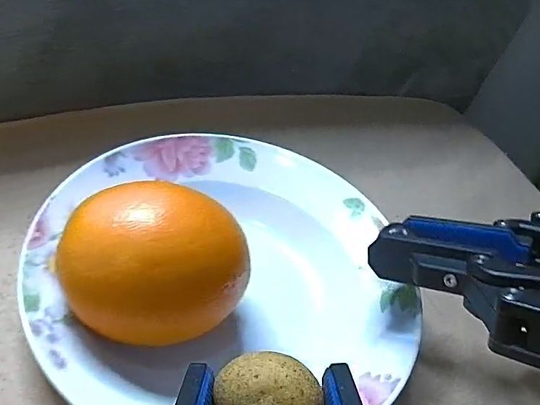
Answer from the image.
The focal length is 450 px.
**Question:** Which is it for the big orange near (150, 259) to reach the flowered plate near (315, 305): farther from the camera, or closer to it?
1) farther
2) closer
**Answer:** 1

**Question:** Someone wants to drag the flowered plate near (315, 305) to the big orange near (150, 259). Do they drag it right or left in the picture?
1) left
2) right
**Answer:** 1

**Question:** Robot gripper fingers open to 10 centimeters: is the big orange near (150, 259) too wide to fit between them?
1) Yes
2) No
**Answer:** 2

